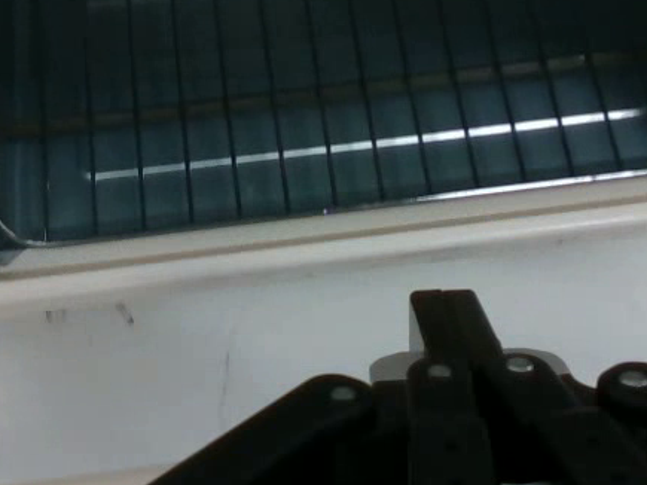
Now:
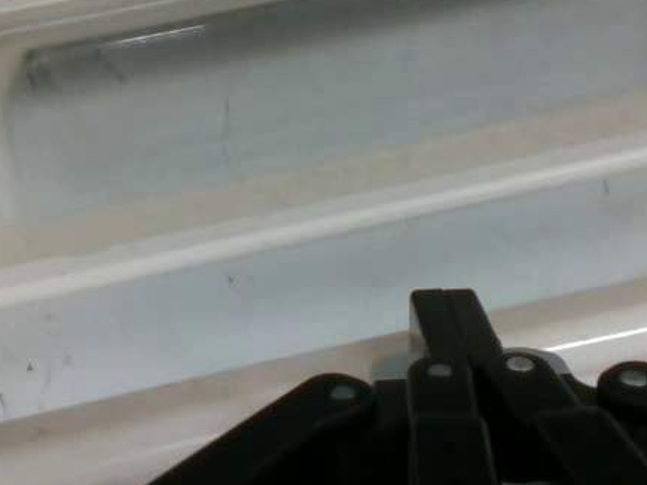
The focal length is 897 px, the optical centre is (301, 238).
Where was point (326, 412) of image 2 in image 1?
on the gripper
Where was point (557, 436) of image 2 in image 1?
on the gripper
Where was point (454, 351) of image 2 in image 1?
on the gripper
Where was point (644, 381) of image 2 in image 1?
on the gripper
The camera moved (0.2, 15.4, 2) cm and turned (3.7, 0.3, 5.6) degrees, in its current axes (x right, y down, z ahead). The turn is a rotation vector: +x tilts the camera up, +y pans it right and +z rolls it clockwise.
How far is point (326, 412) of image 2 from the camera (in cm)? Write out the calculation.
Same point in image 1: it moves with the camera, so can't triangulate
Depth by eye ≈ 13.7 cm
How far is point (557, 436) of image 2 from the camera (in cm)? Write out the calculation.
Same point in image 1: it moves with the camera, so can't triangulate
Depth by eye ≈ 11.9 cm
